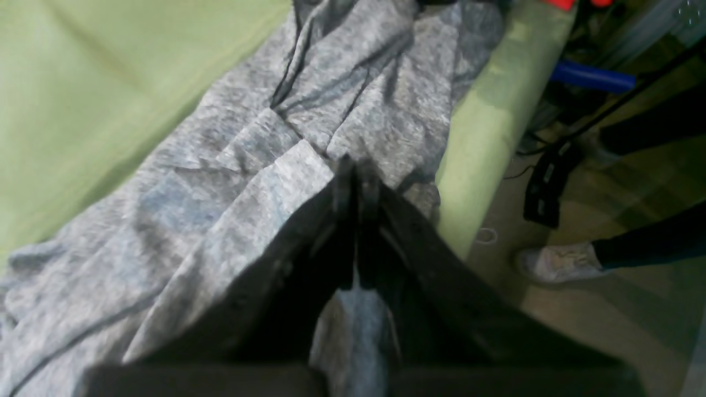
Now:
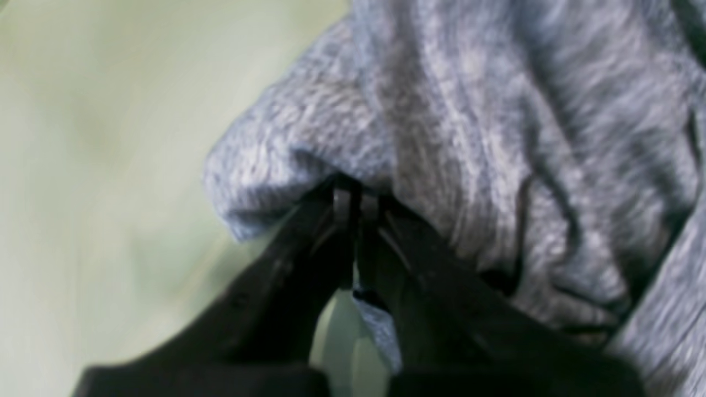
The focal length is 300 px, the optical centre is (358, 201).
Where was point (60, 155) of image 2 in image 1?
out of view
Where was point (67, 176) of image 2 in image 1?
out of view
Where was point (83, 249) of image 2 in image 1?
out of view
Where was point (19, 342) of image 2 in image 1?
out of view
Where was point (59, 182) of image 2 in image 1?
out of view
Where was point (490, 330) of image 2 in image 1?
on the gripper
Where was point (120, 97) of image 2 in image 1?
out of view
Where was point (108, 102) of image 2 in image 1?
out of view
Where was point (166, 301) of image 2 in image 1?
out of view
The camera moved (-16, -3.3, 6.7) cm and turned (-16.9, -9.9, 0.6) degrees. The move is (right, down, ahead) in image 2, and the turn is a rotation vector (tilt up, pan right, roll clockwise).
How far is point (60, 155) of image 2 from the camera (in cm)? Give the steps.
Same point in image 1: out of view, so can't triangulate
Depth ~ 13.7 cm
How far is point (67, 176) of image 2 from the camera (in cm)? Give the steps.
Same point in image 1: out of view, so can't triangulate
Depth ~ 13.7 cm
